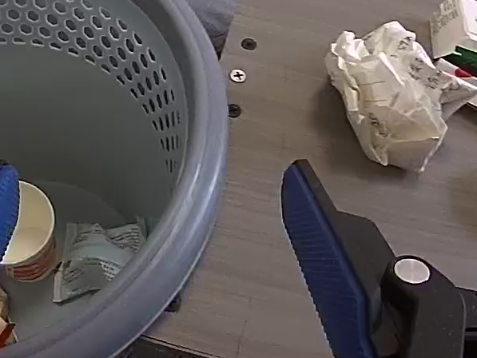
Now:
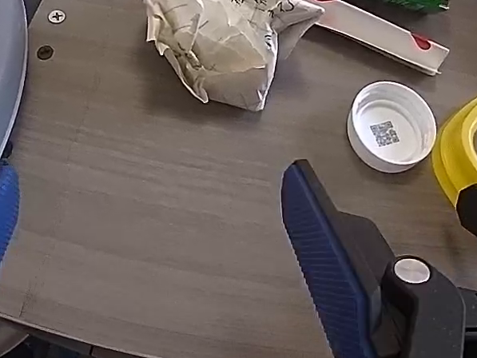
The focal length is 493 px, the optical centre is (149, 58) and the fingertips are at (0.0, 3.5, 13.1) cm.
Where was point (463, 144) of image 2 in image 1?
out of view
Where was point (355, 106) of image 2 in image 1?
out of view
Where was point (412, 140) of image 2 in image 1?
out of view
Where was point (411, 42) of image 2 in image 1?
out of view
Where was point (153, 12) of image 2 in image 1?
[350, 84]
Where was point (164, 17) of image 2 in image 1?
[360, 89]
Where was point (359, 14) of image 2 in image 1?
out of view
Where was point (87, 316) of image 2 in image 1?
[290, 356]
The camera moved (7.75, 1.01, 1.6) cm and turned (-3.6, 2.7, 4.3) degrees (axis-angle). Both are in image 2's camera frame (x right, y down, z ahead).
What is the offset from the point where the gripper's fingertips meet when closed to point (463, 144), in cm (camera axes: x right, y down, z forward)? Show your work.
Match in image 1: out of view, so can't triangulate
Estimated depth ≈ 17.1 cm
Right of the camera ≈ 12.9 cm
Down from the camera ≈ 3.5 cm
Offset = (right, down, depth) − fingertips = (12.9, 3.5, 17.1) − (0.0, 3.5, 13.1) = (12.9, 0.0, 4.0) cm
Between the fingers? no
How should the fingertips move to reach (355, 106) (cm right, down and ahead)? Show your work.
Match in image 1: out of view, so can't triangulate
Estimated depth ≈ 19.2 cm
Right of the camera ≈ 8.6 cm
Down from the camera ≈ 2.0 cm
Offset = (right, down, depth) − fingertips = (8.6, 2.0, 19.2) − (0.0, 3.5, 13.1) = (8.6, -1.5, 6.1) cm
Between the fingers? no
